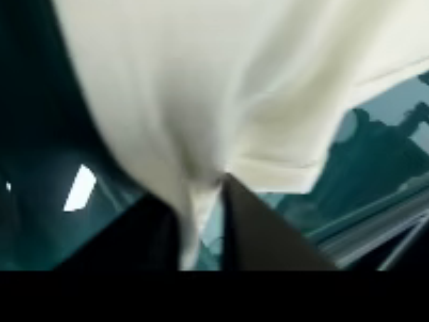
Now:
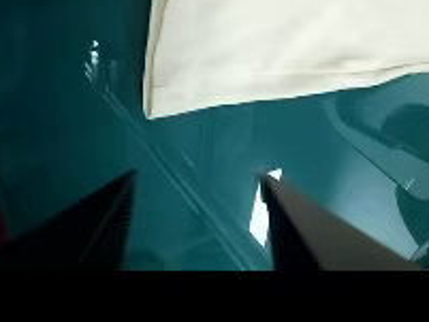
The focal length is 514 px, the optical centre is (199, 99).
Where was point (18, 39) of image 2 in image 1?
out of view
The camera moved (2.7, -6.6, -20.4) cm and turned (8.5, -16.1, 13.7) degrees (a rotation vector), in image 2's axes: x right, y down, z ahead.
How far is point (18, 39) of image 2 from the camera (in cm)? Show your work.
Match in image 1: out of view, so can't triangulate
Depth ≈ 22.9 cm
